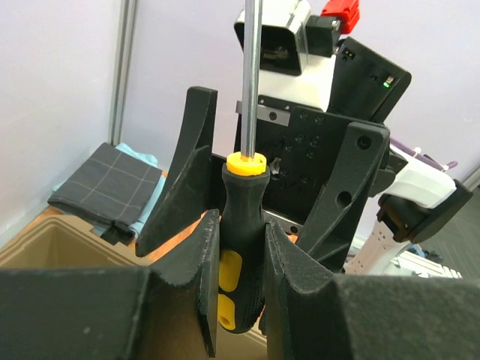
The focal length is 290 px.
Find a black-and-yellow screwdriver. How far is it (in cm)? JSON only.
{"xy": [245, 174], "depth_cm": 11.9}
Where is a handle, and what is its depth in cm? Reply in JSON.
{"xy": [242, 224], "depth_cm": 12.7}
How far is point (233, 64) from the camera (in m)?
0.767
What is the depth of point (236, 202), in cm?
12.4
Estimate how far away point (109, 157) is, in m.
0.792
